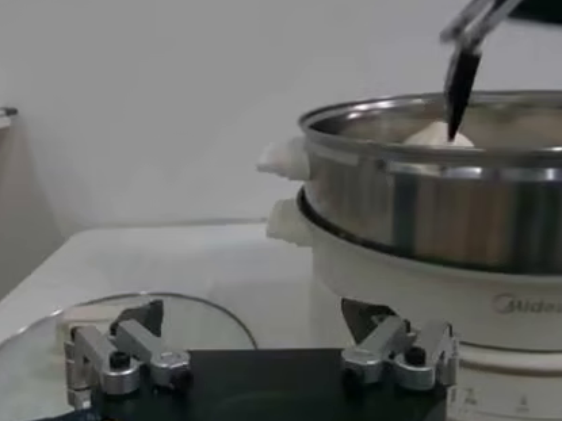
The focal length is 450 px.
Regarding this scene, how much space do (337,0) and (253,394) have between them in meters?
0.632

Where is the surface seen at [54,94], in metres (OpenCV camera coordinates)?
(-0.378, -0.194, 0.699)

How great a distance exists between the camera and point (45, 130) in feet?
2.355

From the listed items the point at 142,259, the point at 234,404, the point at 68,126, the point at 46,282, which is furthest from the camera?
the point at 68,126

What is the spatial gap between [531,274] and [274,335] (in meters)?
0.268

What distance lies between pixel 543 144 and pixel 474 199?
0.243 m

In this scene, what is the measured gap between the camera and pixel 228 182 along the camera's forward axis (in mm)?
748

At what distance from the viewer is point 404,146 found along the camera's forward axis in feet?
0.896

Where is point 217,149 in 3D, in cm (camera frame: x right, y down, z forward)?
(-10.7, -10.1, 73.1)

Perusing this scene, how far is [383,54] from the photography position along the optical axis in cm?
68.1

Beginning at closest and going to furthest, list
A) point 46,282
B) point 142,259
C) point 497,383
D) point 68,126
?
point 497,383
point 46,282
point 142,259
point 68,126

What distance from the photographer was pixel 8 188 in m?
0.749

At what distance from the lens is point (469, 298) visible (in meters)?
0.288

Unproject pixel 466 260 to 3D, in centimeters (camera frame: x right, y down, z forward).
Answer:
(10.9, 3.0, 27.9)

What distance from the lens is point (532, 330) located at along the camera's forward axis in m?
0.287

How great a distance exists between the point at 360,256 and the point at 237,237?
40.8 cm

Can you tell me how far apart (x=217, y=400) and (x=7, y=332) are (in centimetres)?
44.5

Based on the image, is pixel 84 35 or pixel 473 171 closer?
pixel 473 171

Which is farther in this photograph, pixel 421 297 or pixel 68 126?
pixel 68 126

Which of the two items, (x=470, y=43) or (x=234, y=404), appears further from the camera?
(x=470, y=43)

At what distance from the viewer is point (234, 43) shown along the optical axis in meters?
0.676

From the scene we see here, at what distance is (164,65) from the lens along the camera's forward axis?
687 millimetres

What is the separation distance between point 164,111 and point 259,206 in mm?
223
